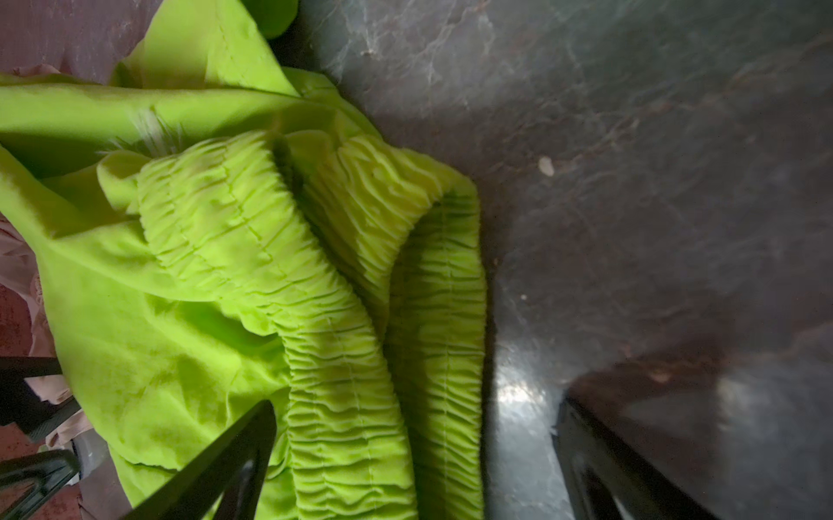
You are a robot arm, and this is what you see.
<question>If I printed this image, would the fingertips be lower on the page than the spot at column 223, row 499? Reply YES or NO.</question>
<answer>NO.</answer>
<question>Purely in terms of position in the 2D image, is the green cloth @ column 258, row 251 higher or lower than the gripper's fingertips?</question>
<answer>Higher.</answer>
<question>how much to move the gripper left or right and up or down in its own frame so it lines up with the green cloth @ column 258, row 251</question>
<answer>4.2 cm to the left, 5.0 cm up.</answer>
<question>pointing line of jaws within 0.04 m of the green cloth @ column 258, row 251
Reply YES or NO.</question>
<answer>NO.</answer>
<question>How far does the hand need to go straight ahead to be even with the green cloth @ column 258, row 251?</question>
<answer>~1.3 cm.</answer>
